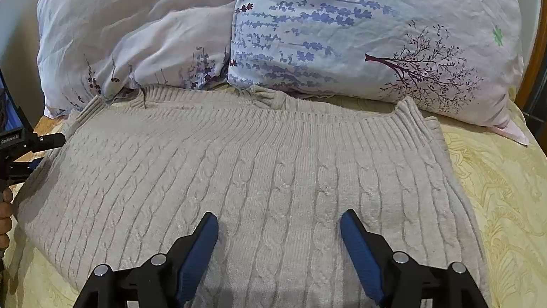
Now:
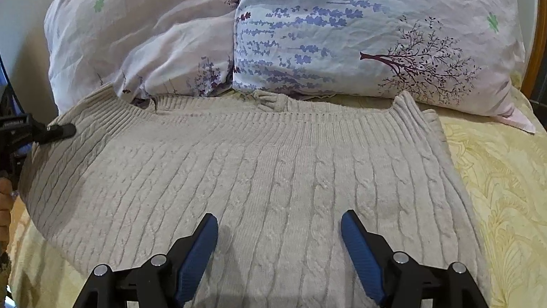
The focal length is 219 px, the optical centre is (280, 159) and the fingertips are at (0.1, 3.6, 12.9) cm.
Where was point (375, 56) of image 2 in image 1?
[380, 59]
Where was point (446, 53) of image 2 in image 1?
[451, 62]
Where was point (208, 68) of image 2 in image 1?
[203, 60]
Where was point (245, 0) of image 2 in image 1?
out of view
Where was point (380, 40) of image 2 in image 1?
[387, 44]
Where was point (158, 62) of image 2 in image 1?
[150, 50]
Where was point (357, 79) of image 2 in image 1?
[359, 80]
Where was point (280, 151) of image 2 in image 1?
[279, 152]
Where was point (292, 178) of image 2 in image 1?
[292, 183]
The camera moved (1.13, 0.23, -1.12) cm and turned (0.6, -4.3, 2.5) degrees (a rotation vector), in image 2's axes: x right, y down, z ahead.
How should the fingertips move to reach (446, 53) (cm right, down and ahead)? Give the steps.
Same point in image 1: (451, 62)
Lens distortion: too large to triangulate
Depth by eye: about 14.8 cm
Right of the camera: about 16.4 cm
Down from the camera: about -10.4 cm
From the fingertips = (right, down, depth) - fingertips = (16.4, -10.4, 14.8) - (0.1, 3.6, 12.9) = (16.3, -14.0, 1.9) cm
Between the fingers? no
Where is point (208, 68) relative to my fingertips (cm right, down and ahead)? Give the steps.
Same point in image 1: (203, 60)
Lens distortion: too large to triangulate
Depth by eye: about 25.1 cm
Right of the camera: about -9.1 cm
Down from the camera: about -11.6 cm
From the fingertips = (right, down, depth) - fingertips = (-9.1, -11.6, 25.1) - (0.1, 3.6, 12.9) = (-9.2, -15.2, 12.2) cm
Between the fingers? no
